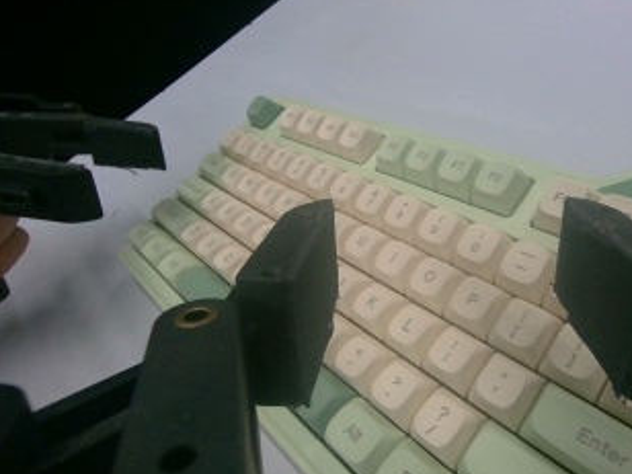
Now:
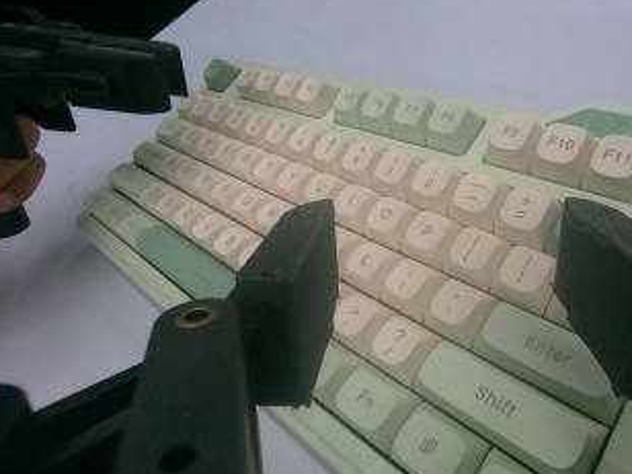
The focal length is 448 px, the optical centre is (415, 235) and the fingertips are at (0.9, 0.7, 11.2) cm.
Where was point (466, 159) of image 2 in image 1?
[514, 221]
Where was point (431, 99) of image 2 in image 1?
[479, 156]
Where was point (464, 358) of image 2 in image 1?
[510, 441]
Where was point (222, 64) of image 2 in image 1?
[265, 102]
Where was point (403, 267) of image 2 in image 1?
[448, 337]
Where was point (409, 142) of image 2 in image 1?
[454, 198]
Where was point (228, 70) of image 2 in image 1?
[271, 108]
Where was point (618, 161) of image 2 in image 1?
out of view
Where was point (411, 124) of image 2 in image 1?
[457, 180]
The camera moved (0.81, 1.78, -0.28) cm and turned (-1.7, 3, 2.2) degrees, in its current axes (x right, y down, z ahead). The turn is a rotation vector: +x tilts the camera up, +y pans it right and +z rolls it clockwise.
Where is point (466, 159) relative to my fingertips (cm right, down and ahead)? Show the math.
Same point in image 1: (514, 221)
Lens distortion: small
Corrected for the turn = (514, 221) rotated by (1.7, -3, -2.2) degrees = (489, 205)
Disparity in y = 205 − 159 = 46 px
Pixels from centre = 205 − 235 = -30 px
Depth = (focal length × move down − pixels from centre × move ahead) / disparity = (448 × 1.78 − (-30) × (-0.28)) / 46 = (797.44 − 8.4) / 46 = 789.04 / 46 = 17.2 cm
Right of the camera = (x − centre x) × depth / focal length = (466 − 415) × 17.2 / 448 = 2.0 cm
Down from the camera = (y − centre y) × depth / focal length = (159 − 235) × 17.2 / 448 = -2.9 cm
Offset = (right, down, depth) − fingertips = (2.0, -2.9, 17.2) − (0.9, 0.7, 11.2) = (1.1, -3.6, 6.0) cm
Between the fingers? no
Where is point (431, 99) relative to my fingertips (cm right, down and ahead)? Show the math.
Same point in image 1: (479, 156)
Lens distortion: small
Corrected for the turn = (479, 156) rotated by (1.7, -3, -2.2) degrees = (452, 141)
Disparity in y = 141 − 99 = 42 px
Pixels from centre = 141 − 235 = -94 px
Depth = (focal length × move down − pixels from centre × move ahead) / disparity = (448 × 1.78 − (-94) × (-0.28)) / 42 = (797.44 − 26.32) / 42 = 771.12 / 42 = 18.4 cm
Right of the camera = (x − centre x) × depth / focal length = (431 − 415) × 18.4 / 448 = 0.7 cm
Down from the camera = (y − centre y) × depth / focal length = (99 − 235) × 18.4 / 448 = -5.6 cm
Offset = (right, down, depth) − fingertips = (0.7, -5.6, 18.4) − (0.9, 0.7, 11.2) = (-0.2, -6.3, 7.2) cm
Between the fingers? no
